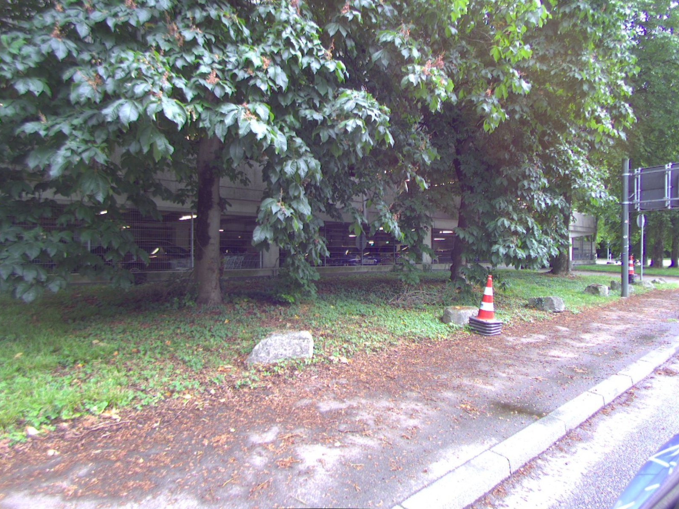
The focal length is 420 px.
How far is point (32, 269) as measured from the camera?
13.6ft

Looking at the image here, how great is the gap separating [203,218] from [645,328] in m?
8.11

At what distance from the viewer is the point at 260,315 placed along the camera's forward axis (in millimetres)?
6681

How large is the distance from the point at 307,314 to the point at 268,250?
162 cm

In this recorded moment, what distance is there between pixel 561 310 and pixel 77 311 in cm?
959

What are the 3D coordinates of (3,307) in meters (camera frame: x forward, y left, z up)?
(5.93, 4.86, -0.74)

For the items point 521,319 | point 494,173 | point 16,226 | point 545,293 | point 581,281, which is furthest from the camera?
point 581,281

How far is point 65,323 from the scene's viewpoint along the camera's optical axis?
521 centimetres

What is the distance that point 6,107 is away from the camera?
329 centimetres

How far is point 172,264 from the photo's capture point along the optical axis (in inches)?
451

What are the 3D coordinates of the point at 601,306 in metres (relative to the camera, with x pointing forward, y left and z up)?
(10.80, -6.55, -1.25)

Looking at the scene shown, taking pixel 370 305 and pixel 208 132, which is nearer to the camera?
pixel 208 132

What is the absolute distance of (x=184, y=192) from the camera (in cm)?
813

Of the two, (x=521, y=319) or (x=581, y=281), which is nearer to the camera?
(x=521, y=319)

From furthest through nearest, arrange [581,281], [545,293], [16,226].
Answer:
1. [581,281]
2. [545,293]
3. [16,226]

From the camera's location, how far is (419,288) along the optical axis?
11180 mm

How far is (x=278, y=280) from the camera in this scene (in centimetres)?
784

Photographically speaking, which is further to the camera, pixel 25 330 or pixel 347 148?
pixel 25 330

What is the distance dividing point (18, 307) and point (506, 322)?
26.0 feet

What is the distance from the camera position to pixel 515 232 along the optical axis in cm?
864

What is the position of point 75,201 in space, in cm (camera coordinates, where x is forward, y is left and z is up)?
(454, 292, 56)

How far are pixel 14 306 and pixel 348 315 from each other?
5.21m

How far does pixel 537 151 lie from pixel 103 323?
8526mm
